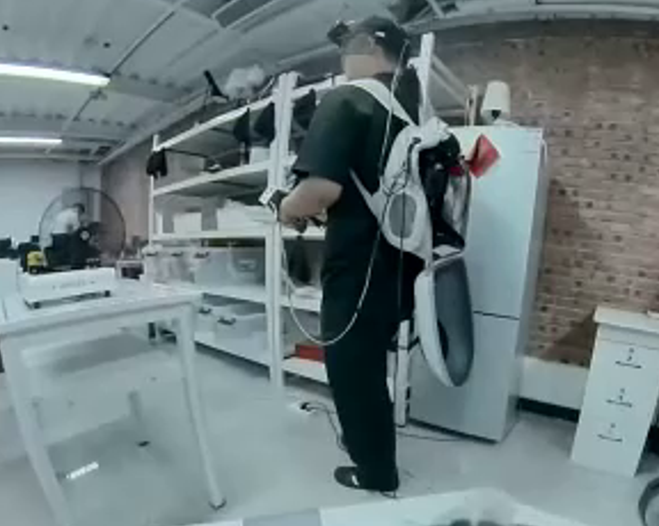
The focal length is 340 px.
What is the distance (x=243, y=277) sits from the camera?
283.2 centimetres

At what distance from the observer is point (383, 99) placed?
3.405 ft

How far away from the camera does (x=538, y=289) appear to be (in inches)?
69.70

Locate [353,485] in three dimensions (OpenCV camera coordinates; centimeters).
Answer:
(4.2, 86.1, 119.7)

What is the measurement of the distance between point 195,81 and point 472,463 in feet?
15.754

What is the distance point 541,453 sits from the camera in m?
1.263

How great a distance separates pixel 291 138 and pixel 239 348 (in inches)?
56.91

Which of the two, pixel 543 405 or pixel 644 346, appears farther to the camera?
pixel 543 405

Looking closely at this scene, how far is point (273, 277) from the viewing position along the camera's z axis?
7.398 ft

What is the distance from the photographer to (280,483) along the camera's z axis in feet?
4.188

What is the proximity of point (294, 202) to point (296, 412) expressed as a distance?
1.284 m

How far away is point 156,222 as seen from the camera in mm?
3592

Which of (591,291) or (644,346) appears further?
(591,291)

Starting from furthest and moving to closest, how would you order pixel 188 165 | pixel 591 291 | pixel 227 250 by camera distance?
pixel 188 165 > pixel 227 250 > pixel 591 291

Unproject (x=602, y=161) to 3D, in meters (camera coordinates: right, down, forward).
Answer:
(1.422, -0.665, 1.536)

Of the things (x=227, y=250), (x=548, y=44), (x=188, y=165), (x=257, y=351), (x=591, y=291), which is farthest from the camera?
(x=188, y=165)

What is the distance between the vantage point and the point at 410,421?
169.8 cm

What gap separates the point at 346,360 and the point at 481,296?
73.7 centimetres

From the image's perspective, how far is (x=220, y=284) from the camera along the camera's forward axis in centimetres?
284.1

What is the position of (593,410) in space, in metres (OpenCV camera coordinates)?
(1.141, 0.625, 1.117)

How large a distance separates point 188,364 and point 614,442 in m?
1.761

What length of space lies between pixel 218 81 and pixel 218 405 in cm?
344.8

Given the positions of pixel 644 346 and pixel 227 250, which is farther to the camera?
pixel 227 250
